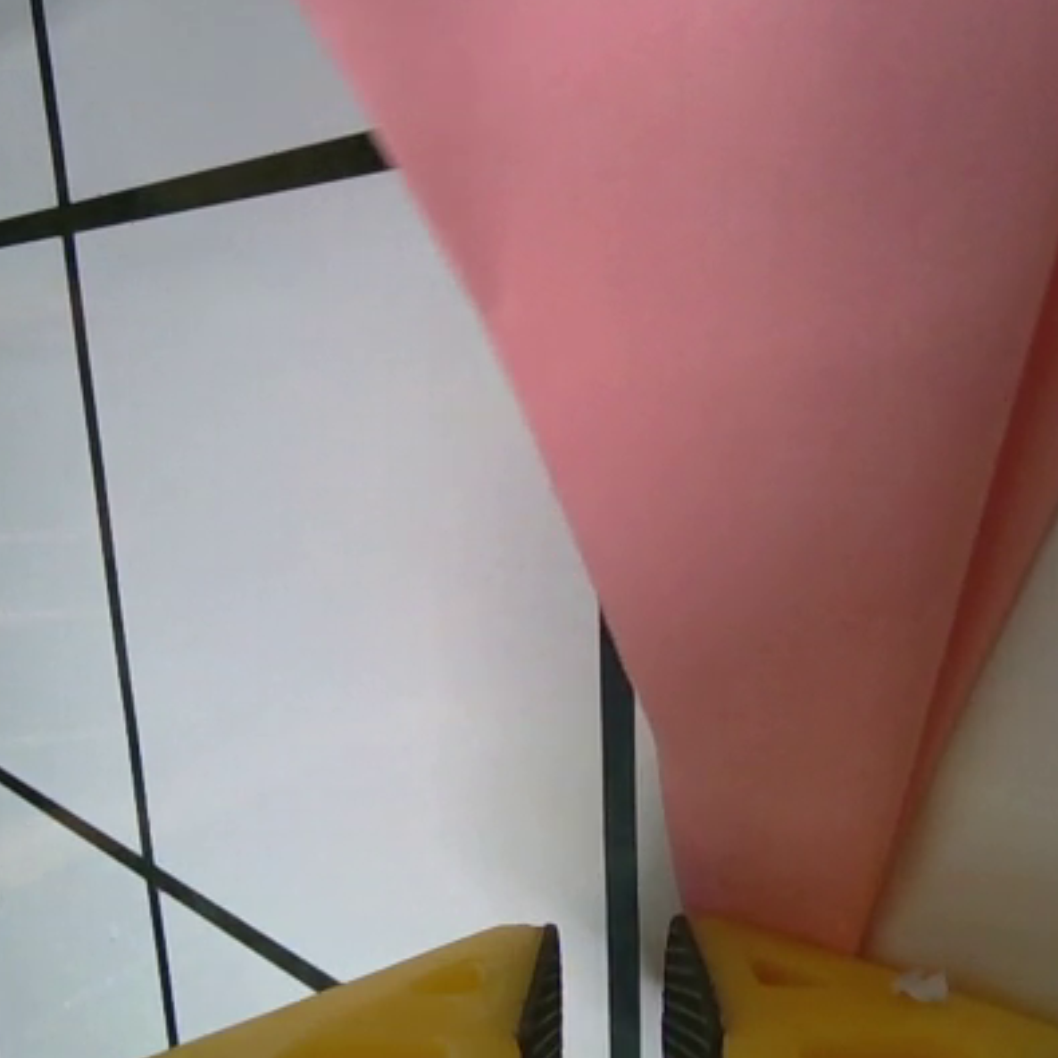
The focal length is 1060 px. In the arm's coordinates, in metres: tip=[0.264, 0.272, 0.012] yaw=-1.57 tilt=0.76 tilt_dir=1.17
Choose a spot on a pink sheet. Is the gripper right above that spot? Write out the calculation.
Pink sheet: at (745, 178)
Spot straight below the gripper: (659, 951)
Error right in the picture ≈ 0.014 m
Error up in the picture ≈ 0.064 m
Picture right, in the arm's axes = (cos(yaw), sin(yaw)) = (cos(-1.57), sin(-1.57)) = (0.001, -1.000)
Picture up, in the arm's axes = (-sin(yaw), cos(yaw)) = (1.000, 0.001)
Move = error right × picture right + error up × picture up = 0.014 × (0.001, -1.000) + 0.064 × (1.000, 0.001) = (0.064, -0.014) m
Goal = tip + move = (0.264, 0.272) + (0.064, -0.014) = (0.328, 0.258) m
Distance to move = √(0.064² + (-0.014)²) = 0.066 m
Lined up (within 0.02 m)? 0.066 ≥ 0.02, so no
